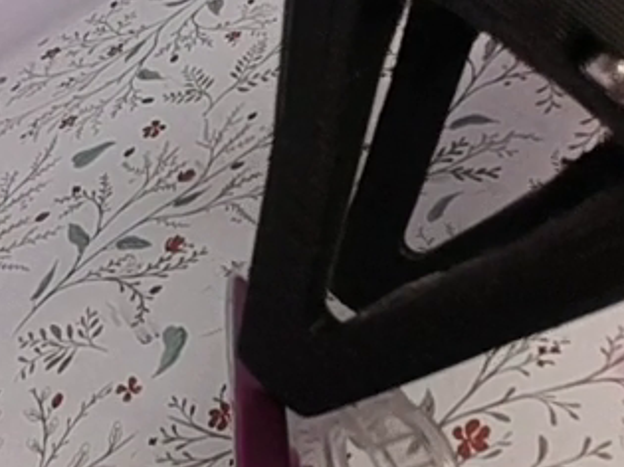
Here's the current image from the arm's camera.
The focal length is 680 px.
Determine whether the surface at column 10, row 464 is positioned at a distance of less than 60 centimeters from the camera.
Yep

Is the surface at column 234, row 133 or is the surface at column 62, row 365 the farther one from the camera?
The surface at column 234, row 133

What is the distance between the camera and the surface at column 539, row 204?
Around 11.4 centimeters

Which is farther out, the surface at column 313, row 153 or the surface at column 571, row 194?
The surface at column 571, row 194

